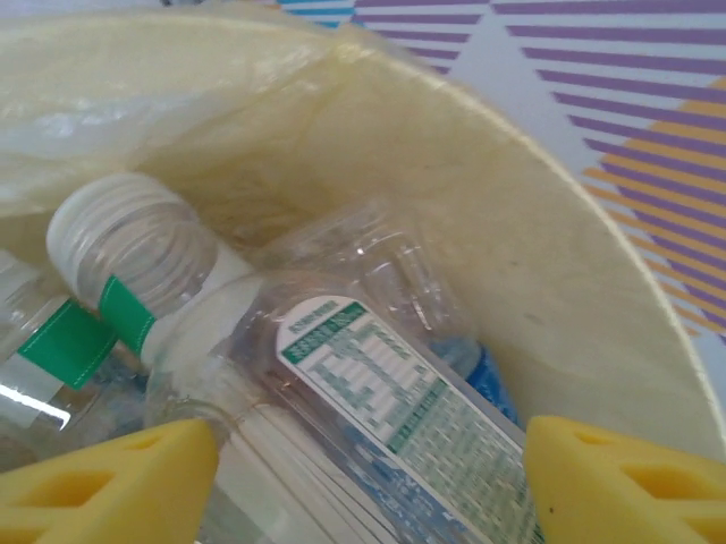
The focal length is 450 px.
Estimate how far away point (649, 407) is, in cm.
13.8
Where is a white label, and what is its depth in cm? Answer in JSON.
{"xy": [28, 385], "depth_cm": 12.2}
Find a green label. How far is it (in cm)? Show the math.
Position in the image: (72, 342)
Edge pixels: (43, 325), (99, 365)
Apparent size = √((99 - 43)² + (365 - 325)²) = 69 px
True size ≈ 1.9 cm
Distance = focal length · true size / apparent size = 450 · 1.9 / 69 = 12.4 cm
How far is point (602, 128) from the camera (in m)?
0.18
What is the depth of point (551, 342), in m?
0.17
